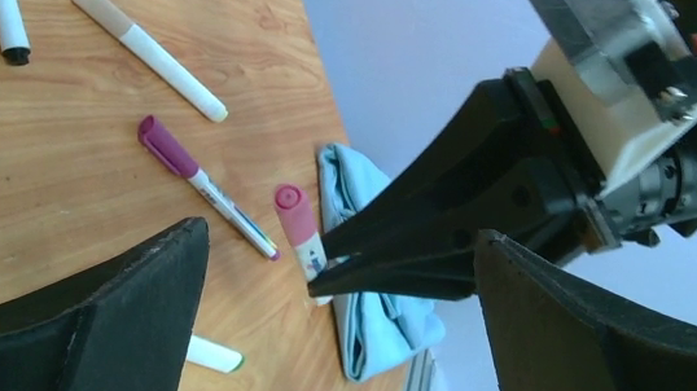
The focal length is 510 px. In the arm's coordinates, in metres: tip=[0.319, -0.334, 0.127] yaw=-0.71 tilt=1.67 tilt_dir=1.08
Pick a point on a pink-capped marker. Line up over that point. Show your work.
Pink-capped marker: pixel (153, 134)
Going straight down, the gripper lands at: (40, 332)
Offset right in the picture: about -0.008 m (as if seen from straight overhead; perspective puts the point's pixel right of the landing spot)
Offset up in the picture: about 0.116 m
Picture right, in the arm's axes = (cos(yaw), sin(yaw)) = (cos(-0.71), sin(-0.71)) = (0.758, -0.652)
Picture up, in the arm's axes = (-sin(yaw), cos(yaw)) = (0.652, 0.758)
Move = offset right * picture right + offset up * picture up = -0.008 * (0.758, -0.652) + 0.116 * (0.652, 0.758) = (0.070, 0.093) m
Target = tip + move = (0.319, -0.334) + (0.070, 0.093) = (0.389, -0.241) m
Distance to move = sqrt(0.070^2 + 0.093^2) = 0.116 m
Already lined up (within 0.02 m)? 0.116 >= 0.02, so no
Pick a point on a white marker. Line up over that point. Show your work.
White marker: pixel (90, 0)
Going straight down, the gripper lands at: (40, 332)
Offset right in the picture: about -0.076 m (as if seen from straight overhead; perspective puts the point's pixel right of the landing spot)
Offset up in the picture: about 0.140 m
Picture right, in the arm's axes = (cos(yaw), sin(yaw)) = (cos(-0.71), sin(-0.71)) = (0.758, -0.652)
Picture up, in the arm's axes = (-sin(yaw), cos(yaw)) = (0.652, 0.758)
Move = offset right * picture right + offset up * picture up = -0.076 * (0.758, -0.652) + 0.140 * (0.652, 0.758) = (0.034, 0.156) m
Target = tip + move = (0.319, -0.334) + (0.034, 0.156) = (0.353, -0.178) m
Distance to move = sqrt(0.034^2 + 0.156^2) = 0.160 m
Already lined up (within 0.02 m)? 0.160 >= 0.02, so no
